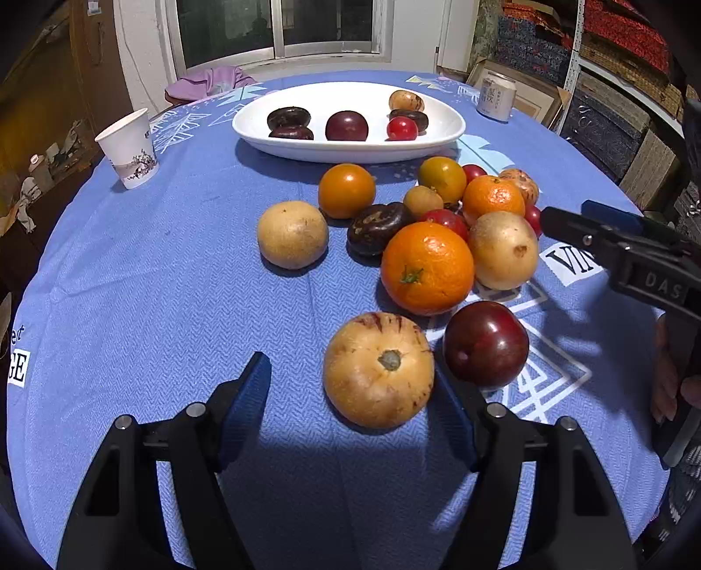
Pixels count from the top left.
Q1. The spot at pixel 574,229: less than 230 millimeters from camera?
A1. yes

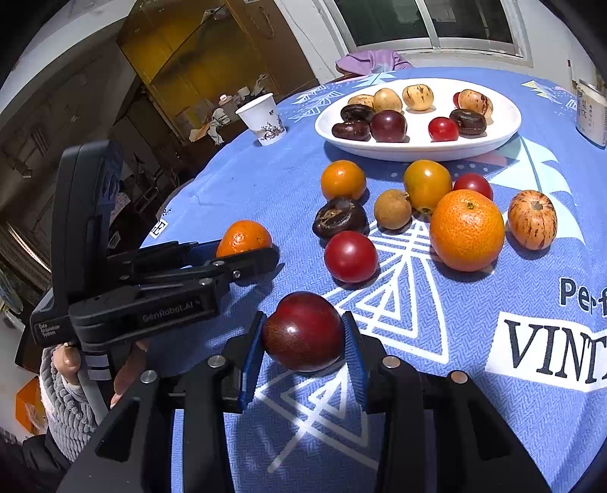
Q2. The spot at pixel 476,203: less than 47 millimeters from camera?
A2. no

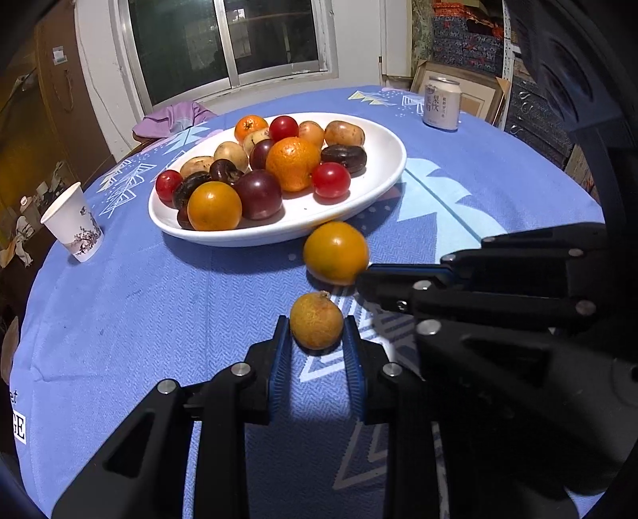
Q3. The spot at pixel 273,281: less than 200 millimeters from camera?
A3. yes

